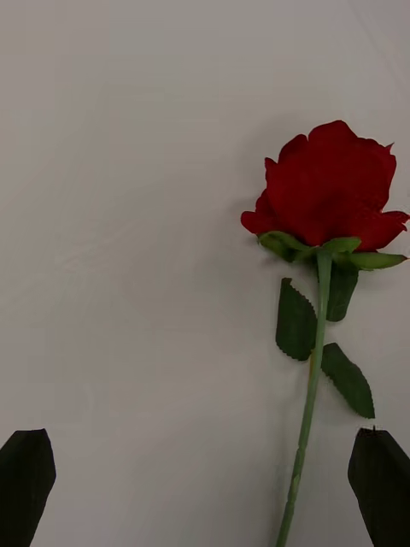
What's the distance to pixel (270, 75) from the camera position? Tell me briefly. The range from the camera to pixel (270, 75) is 24.3 cm.
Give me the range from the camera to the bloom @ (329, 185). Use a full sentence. The picture puts the bloom @ (329, 185) at a depth of 17.0 cm.
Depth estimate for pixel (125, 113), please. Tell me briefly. In camera coordinates, pixel (125, 113) has a depth of 22.4 cm.
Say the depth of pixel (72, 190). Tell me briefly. Pixel (72, 190) appears at a camera distance of 21.2 cm.
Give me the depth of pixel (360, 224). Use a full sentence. Seen from the camera, pixel (360, 224) lies at a depth of 17.0 cm.
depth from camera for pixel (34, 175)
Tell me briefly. The z-distance from the camera to pixel (34, 175) is 21.0 cm.
